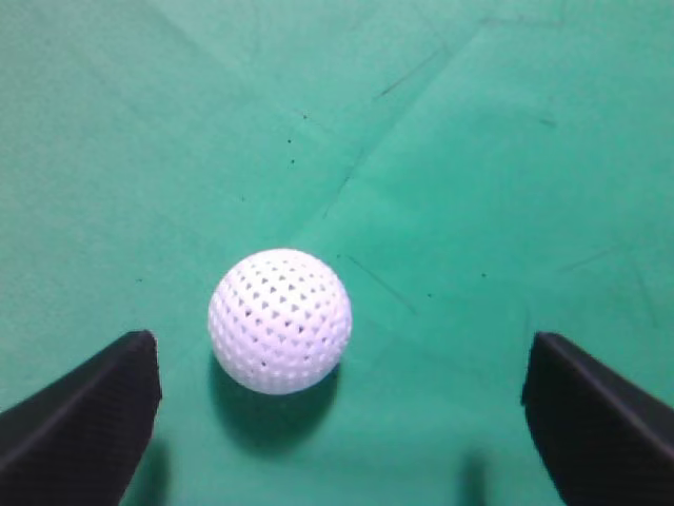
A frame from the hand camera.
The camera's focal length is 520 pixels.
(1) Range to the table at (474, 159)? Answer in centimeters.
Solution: roughly 18.4 cm
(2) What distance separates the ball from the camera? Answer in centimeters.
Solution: roughly 12.3 cm
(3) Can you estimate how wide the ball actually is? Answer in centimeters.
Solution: roughly 3.7 cm
